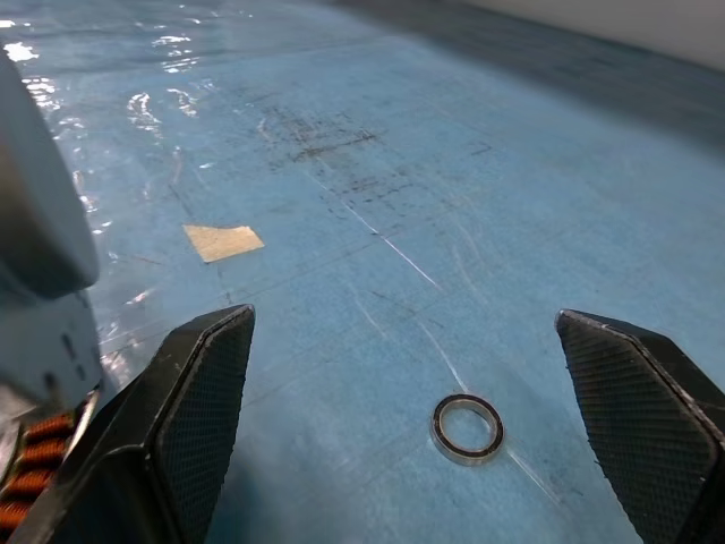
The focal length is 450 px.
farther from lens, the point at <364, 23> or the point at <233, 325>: point at <364, 23>
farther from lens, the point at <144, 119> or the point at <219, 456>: point at <144, 119>
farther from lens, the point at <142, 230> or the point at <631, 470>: point at <142, 230>
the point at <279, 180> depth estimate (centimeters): 22.6
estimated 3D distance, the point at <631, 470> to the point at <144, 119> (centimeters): 30.2
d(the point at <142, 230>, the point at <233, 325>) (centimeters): 12.5
